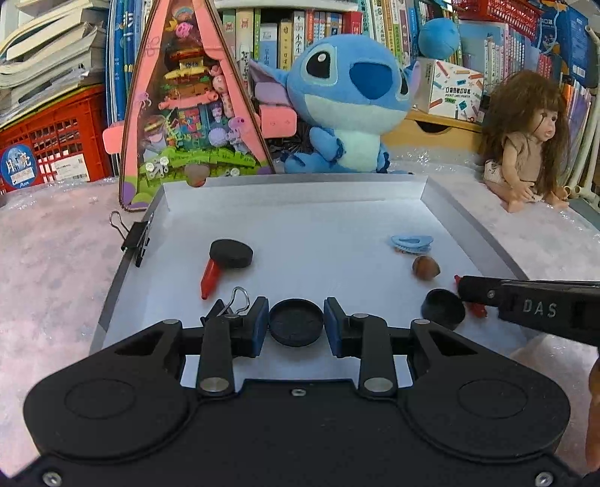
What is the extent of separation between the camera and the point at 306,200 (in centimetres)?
28.9

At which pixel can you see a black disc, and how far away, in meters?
(230, 254), 0.206 meters

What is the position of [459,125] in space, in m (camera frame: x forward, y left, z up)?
(0.396, -0.277, 0.189)

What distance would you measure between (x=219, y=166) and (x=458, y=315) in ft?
0.854

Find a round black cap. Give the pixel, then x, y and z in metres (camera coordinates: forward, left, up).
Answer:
(296, 322), at (0.164, 0.001, -0.053)

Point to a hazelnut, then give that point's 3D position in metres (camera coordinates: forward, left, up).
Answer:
[426,268], at (0.207, -0.102, -0.026)

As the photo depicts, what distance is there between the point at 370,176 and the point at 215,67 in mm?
195

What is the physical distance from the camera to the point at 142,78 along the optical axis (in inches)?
7.87

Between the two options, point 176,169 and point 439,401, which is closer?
point 439,401

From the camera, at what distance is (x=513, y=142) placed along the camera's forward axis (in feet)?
1.097

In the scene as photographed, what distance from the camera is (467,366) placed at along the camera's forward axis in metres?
0.059

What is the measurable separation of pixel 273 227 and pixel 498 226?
278mm

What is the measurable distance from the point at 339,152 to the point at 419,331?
22.8cm

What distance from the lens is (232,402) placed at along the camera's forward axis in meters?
0.053

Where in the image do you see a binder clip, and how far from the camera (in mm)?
(229,305), 179 mm

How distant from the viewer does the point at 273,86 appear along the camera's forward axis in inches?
11.59

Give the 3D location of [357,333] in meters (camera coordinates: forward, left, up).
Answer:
(0.096, -0.022, -0.036)

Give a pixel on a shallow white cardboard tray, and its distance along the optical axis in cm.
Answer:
(293,195), 28.4 cm

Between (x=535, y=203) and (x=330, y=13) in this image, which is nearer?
(x=330, y=13)

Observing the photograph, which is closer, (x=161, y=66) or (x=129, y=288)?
(x=129, y=288)

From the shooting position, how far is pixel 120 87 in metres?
0.280

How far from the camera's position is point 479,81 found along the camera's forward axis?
358mm

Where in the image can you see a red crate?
(49, 142)
